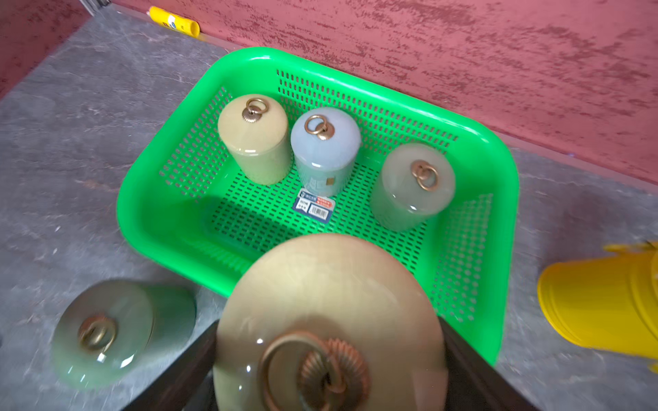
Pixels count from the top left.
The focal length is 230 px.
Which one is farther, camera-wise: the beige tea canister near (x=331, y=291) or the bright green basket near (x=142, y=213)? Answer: The bright green basket.
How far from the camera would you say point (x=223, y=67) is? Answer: 289 mm.
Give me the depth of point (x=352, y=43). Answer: 375 mm.
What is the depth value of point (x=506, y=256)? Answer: 214 mm.
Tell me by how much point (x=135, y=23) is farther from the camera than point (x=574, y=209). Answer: 110 mm.
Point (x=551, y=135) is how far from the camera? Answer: 380 mm.
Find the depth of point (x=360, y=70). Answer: 410 mm.
